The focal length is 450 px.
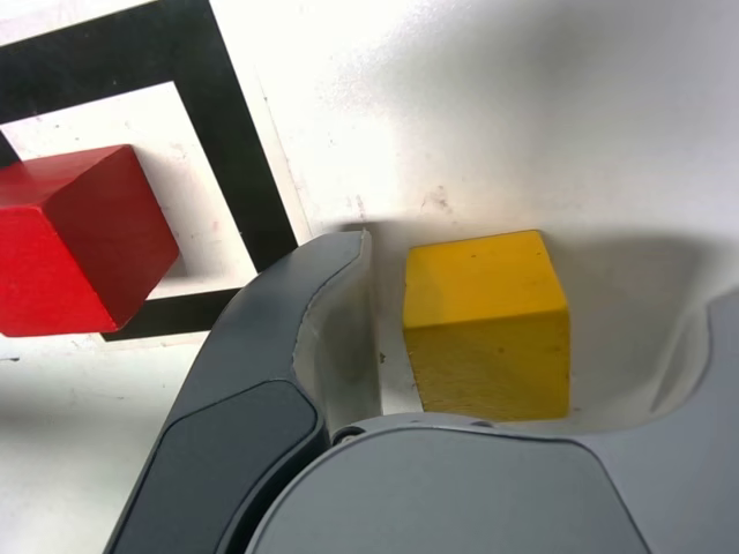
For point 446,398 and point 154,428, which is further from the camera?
point 154,428

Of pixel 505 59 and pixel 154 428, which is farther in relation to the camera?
pixel 154 428

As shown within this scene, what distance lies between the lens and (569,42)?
107mm

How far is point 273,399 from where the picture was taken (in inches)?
2.85

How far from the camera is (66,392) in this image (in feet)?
0.70

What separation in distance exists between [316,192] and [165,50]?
5.5cm

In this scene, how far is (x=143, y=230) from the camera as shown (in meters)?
0.14

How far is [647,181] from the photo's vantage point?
12.5cm

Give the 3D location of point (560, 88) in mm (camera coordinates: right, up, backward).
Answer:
(49, 48, -113)

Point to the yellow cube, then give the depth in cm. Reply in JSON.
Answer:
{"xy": [486, 323], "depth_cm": 10.9}

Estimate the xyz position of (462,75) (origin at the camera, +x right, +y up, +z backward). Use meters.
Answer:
(0.025, 0.051, -0.114)

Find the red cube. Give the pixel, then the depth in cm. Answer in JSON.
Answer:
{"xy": [73, 237], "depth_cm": 11.2}

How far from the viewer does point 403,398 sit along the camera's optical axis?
18.8 centimetres

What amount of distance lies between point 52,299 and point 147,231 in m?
0.03

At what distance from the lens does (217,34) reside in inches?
4.51

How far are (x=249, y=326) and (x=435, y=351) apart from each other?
4.9 cm

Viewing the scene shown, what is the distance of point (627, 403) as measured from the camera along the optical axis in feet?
0.58

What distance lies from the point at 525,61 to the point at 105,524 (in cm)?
35.4

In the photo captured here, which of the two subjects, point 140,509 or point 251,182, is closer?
point 140,509
